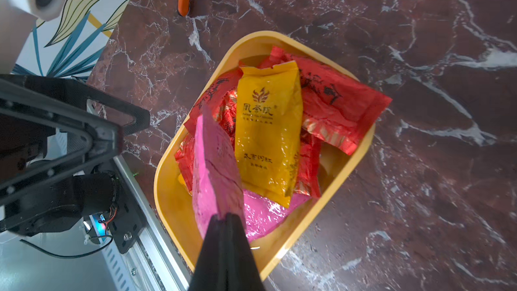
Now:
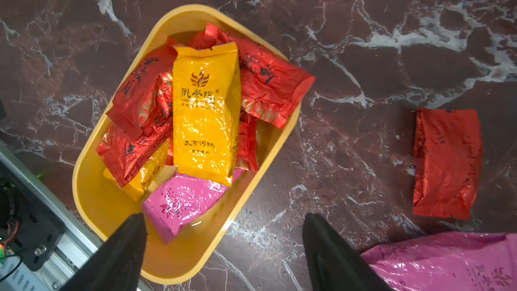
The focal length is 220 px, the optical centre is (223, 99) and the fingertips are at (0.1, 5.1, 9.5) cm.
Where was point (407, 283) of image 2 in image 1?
out of view
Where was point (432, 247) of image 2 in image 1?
out of view
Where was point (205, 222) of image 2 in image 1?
[264, 247]
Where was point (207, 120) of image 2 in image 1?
[265, 135]
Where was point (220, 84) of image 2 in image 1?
[278, 101]
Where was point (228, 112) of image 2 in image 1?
[286, 128]
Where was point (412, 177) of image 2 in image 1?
out of view
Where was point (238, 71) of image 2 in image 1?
[299, 89]
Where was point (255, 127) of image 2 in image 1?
[319, 150]
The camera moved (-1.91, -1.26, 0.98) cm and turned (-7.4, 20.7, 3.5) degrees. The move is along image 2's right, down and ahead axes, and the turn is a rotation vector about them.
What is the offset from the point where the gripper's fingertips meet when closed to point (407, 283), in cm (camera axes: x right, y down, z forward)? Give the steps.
Same point in image 1: out of view, so can't triangulate
Depth ≈ 21.5 cm
Right of the camera ≈ 18.1 cm
Down from the camera ≈ 16.8 cm
Offset = (right, down, depth) − fingertips = (18.1, 16.8, 21.5) − (0.1, 5.1, 9.5) = (18.0, 11.7, 12.0) cm
Between the fingers? no
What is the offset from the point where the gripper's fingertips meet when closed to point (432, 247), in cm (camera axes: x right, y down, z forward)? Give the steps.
Same point in image 1: out of view, so can't triangulate
Depth ≈ 21.0 cm
Right of the camera ≈ 20.0 cm
Down from the camera ≈ 13.2 cm
Offset = (right, down, depth) − fingertips = (20.0, 13.2, 21.0) − (0.1, 5.1, 9.5) = (19.9, 8.1, 11.5) cm
Between the fingers? no
